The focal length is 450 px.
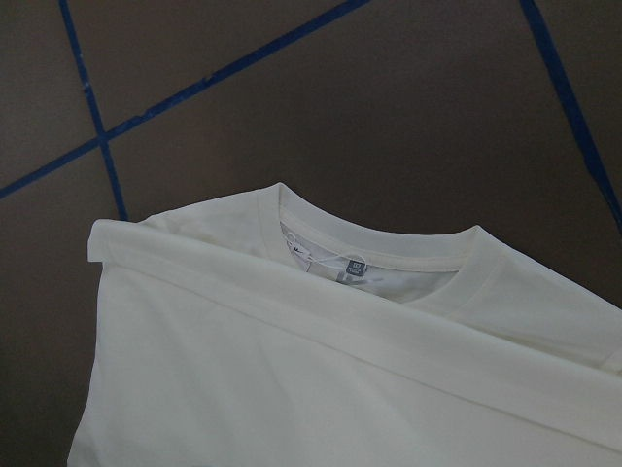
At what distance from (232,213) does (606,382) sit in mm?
306

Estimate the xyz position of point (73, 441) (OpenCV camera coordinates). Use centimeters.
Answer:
(-24.2, 21.2, 45.3)

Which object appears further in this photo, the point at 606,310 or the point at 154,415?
the point at 154,415

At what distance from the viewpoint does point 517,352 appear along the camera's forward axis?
31.9 cm

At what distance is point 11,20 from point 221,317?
1.365 ft

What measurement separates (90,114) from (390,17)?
308mm

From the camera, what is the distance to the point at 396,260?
35.3 cm

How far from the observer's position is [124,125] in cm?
44.1

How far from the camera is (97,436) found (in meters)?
0.44

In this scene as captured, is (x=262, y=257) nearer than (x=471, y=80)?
No

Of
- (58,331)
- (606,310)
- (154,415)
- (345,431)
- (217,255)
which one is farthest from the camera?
(58,331)

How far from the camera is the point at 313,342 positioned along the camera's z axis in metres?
0.38

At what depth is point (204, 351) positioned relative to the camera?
16.04 inches

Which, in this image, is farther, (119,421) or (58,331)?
(58,331)

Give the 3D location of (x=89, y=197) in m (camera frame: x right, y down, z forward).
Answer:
(-0.225, -0.034, 0.454)

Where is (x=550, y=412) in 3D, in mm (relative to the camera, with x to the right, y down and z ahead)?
(167, 126, 314)

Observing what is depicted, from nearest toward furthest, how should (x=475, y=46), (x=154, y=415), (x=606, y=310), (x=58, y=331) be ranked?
(x=606, y=310)
(x=475, y=46)
(x=154, y=415)
(x=58, y=331)

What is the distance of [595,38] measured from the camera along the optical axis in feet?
1.02

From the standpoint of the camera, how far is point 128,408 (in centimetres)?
43.1

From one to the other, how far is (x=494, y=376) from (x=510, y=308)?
0.05 meters

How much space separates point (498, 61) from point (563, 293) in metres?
0.17

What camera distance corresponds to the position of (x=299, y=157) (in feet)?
1.25

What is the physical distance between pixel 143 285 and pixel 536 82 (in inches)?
14.68
